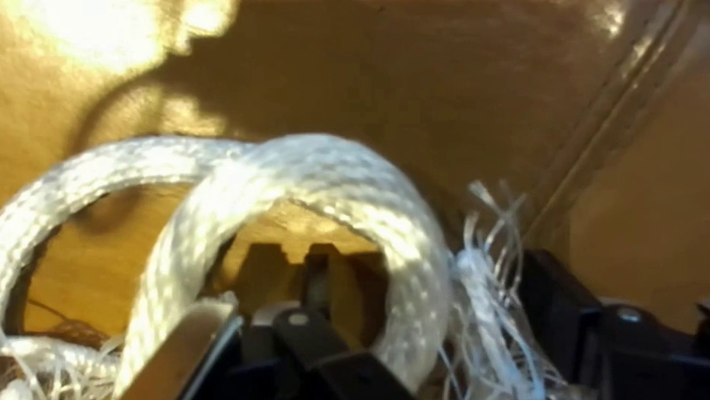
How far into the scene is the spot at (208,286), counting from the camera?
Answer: 0.169 metres
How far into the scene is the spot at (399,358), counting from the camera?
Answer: 0.149 metres
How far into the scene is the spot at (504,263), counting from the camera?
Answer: 0.165 metres
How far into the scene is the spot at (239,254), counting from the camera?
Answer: 0.169 metres
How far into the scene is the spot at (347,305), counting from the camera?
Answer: 0.168 metres
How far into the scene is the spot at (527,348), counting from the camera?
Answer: 0.158 metres
